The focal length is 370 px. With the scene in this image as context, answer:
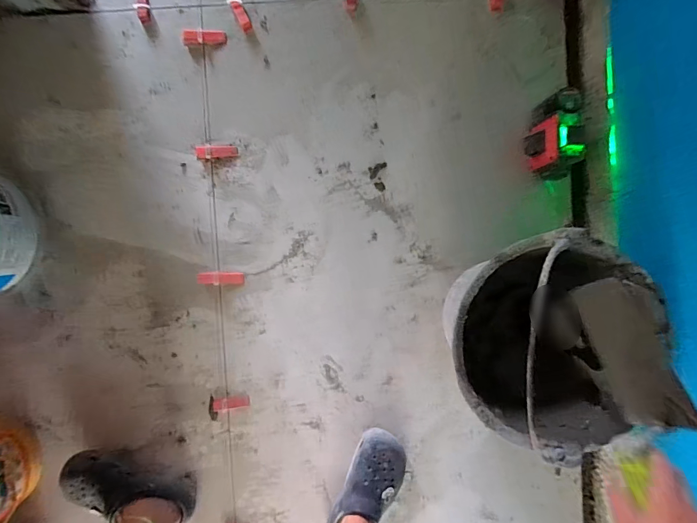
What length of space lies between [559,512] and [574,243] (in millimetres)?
663

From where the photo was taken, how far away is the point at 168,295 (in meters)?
0.787

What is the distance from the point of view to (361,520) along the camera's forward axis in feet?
2.312

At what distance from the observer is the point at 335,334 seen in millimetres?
793

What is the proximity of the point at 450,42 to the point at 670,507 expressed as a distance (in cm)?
78.2

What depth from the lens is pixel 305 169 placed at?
0.775 metres

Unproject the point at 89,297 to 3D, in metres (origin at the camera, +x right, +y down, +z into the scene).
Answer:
(-0.541, 0.075, 0.781)

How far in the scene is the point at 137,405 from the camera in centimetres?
78.9

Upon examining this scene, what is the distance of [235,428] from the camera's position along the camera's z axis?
791mm

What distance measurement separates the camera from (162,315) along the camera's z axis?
78.6 centimetres

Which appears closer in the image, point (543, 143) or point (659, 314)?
point (659, 314)

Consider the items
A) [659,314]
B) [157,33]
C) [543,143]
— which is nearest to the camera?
[659,314]

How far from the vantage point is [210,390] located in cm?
79.4

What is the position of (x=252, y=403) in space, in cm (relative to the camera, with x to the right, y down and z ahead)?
(-20.4, 30.1, 79.0)

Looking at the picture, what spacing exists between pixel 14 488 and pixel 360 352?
0.721m

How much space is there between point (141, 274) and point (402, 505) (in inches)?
29.37

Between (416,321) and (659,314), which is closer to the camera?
(659,314)

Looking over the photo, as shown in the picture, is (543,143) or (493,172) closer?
(543,143)

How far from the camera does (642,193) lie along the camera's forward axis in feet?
2.000

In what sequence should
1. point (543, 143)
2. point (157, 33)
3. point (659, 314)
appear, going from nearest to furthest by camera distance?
point (659, 314) < point (543, 143) < point (157, 33)

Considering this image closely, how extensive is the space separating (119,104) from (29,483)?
0.798 meters

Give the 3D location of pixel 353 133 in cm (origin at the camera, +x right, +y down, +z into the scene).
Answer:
(0.9, -26.6, 77.3)

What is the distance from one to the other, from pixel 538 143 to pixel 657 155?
0.183 metres
